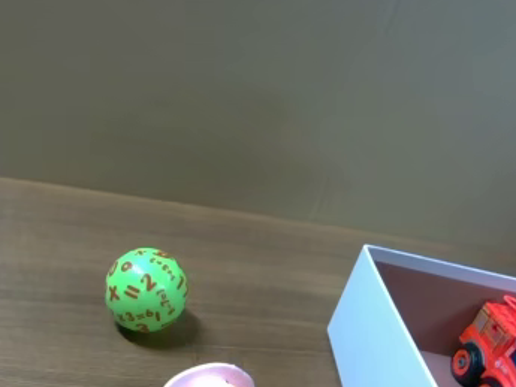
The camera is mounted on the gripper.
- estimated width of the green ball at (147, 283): 60 mm.
